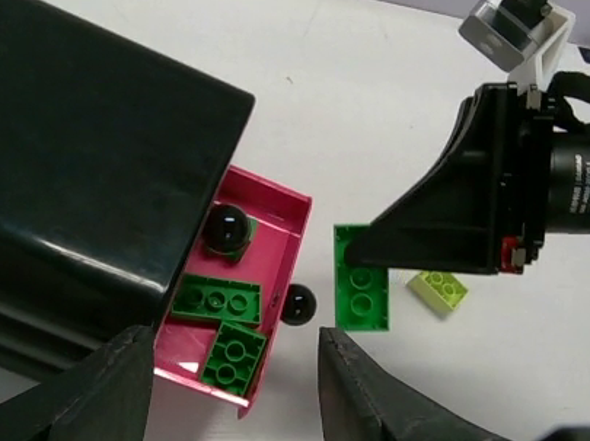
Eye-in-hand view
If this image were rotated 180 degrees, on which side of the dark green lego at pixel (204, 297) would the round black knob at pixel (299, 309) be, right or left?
left

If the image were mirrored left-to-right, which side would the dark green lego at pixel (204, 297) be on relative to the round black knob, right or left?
right

